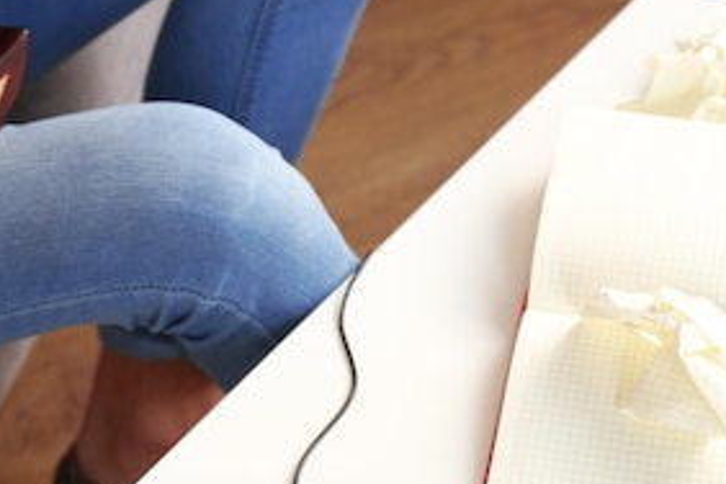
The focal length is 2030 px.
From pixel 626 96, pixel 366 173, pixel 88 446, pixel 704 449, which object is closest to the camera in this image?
pixel 704 449

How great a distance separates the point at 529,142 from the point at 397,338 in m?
0.16

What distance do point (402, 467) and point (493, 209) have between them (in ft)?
0.60

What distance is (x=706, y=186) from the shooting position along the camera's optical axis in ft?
3.54

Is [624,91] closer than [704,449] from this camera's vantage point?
No

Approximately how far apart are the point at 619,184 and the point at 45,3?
1.49 feet

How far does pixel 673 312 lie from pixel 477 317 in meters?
0.13

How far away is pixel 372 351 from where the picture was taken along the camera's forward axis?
1.07m

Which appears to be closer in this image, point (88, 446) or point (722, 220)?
point (722, 220)

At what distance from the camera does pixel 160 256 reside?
1166mm

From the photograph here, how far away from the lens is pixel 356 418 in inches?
40.9

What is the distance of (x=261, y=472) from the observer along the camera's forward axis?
102 centimetres

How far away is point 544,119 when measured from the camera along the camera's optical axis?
46.6 inches

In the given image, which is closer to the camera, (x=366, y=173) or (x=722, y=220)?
(x=722, y=220)

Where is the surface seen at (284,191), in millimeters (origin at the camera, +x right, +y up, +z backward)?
(-46, 29, -1191)

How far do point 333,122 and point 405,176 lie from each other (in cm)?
10

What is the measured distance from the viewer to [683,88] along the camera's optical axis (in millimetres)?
1155

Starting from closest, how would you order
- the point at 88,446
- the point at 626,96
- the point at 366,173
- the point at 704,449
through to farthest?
1. the point at 704,449
2. the point at 626,96
3. the point at 88,446
4. the point at 366,173

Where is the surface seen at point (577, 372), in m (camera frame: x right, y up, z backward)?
(0.11, -0.06, -1.03)

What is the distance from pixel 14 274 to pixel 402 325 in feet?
0.77

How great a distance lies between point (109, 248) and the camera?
3.81ft

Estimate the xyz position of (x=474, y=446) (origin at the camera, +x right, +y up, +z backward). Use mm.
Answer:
(56, -102, -1025)

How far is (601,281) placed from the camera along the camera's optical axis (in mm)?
1062
